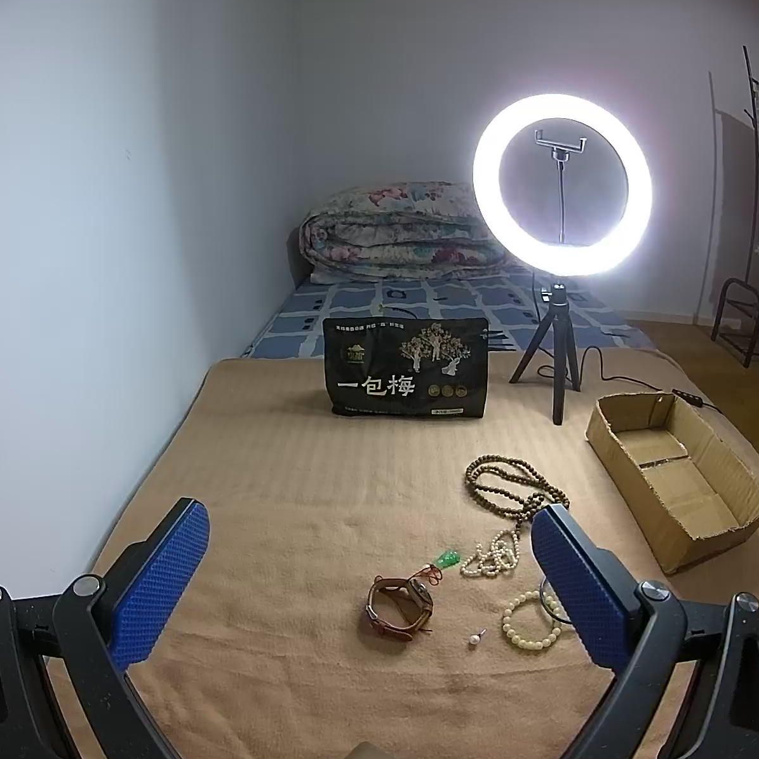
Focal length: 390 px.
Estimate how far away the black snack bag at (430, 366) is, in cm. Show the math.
True span ≈ 23.4 cm
Endpoints: (325, 366), (487, 367)
Span in the image = √((487 − 325)² + (367 − 366)²) = 162 px
Depth = focal length × true span ÷ span in the image = 390 × 23.4 ÷ 162 = 56.3 cm
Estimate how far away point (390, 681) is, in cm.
25.8
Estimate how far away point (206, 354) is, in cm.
70.9
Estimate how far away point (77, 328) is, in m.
0.37
